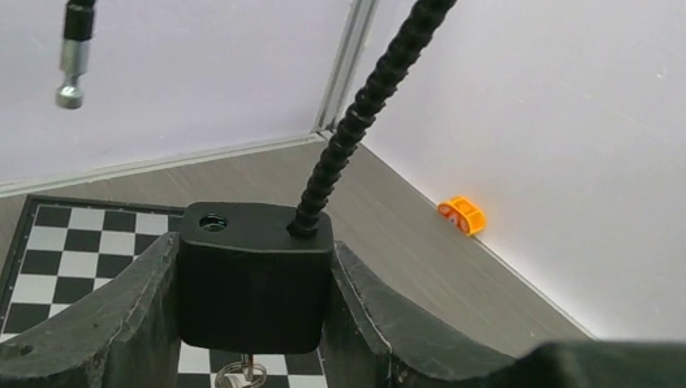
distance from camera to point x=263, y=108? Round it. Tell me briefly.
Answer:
Estimated at 36 in.
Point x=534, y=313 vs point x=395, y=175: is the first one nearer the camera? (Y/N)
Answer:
Y.
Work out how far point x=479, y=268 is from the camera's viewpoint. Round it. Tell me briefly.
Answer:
The depth is 30 in.
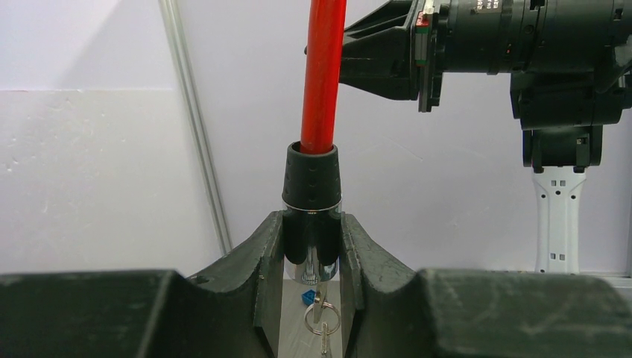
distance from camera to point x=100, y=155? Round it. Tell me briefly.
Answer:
Estimated at 25 in.
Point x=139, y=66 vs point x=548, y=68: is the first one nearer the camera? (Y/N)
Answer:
N.
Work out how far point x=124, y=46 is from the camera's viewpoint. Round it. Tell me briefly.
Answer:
The depth is 28 in.
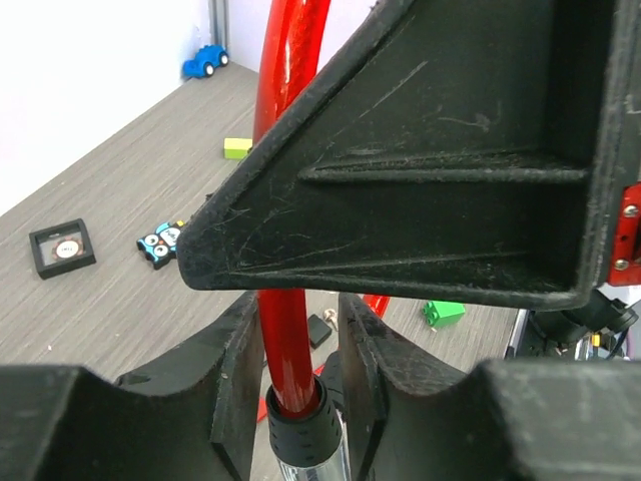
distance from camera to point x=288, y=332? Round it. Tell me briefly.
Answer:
Estimated at 4 in.
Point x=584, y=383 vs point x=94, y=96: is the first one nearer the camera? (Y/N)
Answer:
Y.
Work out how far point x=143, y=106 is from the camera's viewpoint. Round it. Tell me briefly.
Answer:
The depth is 31 in.
